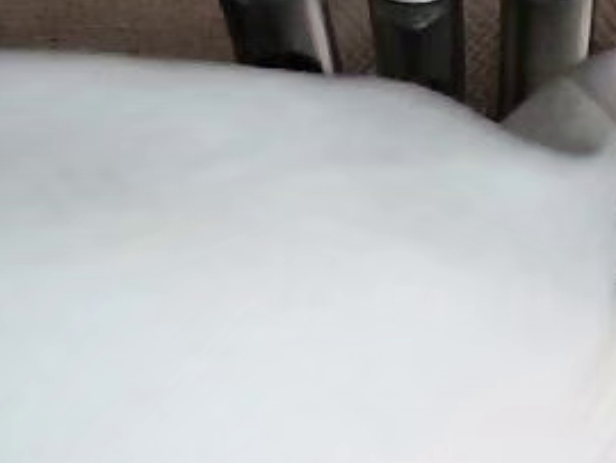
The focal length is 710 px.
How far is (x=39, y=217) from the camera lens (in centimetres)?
12.1

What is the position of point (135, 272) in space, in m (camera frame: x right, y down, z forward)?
(-0.027, 0.007, 0.123)

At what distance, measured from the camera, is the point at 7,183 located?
12.2 centimetres

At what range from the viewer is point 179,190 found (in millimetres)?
129

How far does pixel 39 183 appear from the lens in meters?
0.123

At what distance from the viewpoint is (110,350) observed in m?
0.122

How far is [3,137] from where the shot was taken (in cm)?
12.7

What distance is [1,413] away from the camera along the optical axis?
0.117 meters

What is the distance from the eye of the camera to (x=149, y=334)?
0.407 feet

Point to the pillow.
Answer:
[96, 395]
